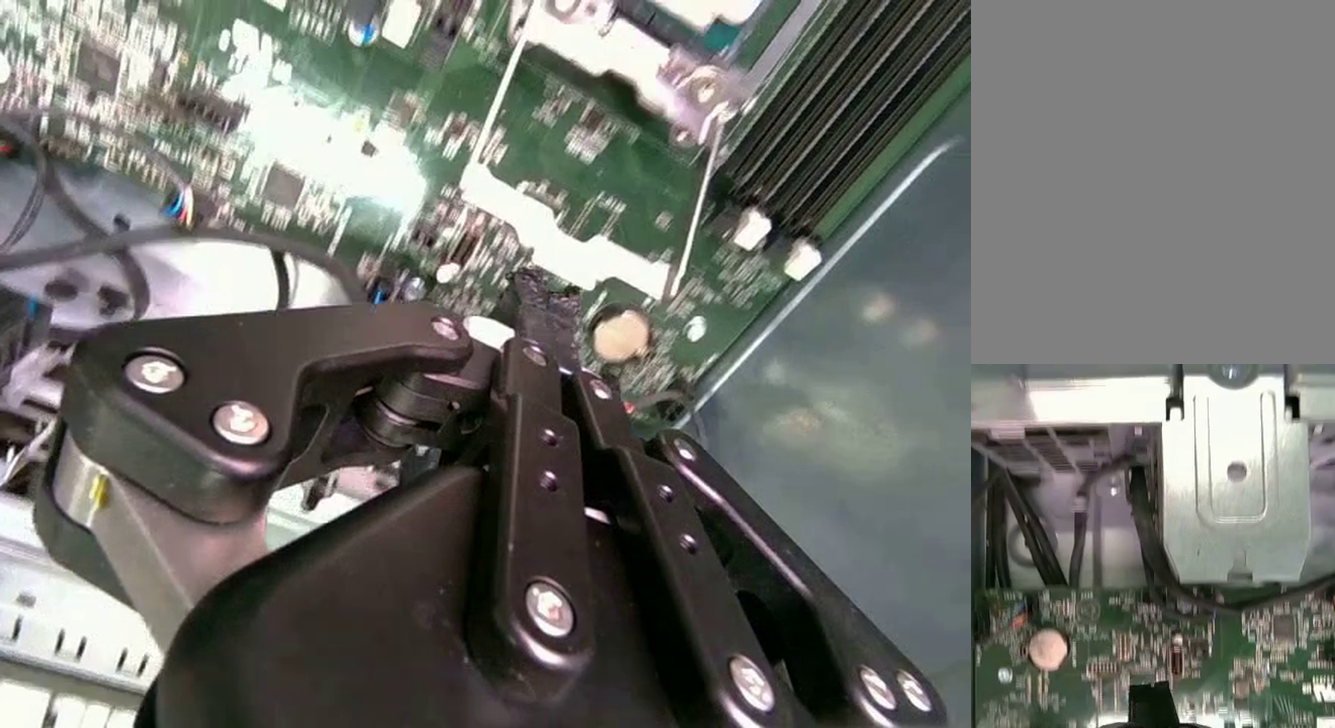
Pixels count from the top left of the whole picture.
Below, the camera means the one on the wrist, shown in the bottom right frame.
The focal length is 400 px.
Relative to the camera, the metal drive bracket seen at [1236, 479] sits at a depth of 13.3 cm.
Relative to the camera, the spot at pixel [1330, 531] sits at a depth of 23.1 cm.
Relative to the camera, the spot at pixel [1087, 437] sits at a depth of 15.0 cm.
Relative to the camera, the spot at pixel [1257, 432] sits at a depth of 13.3 cm.
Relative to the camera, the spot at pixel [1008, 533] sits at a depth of 22.5 cm.
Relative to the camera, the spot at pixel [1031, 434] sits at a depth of 14.4 cm.
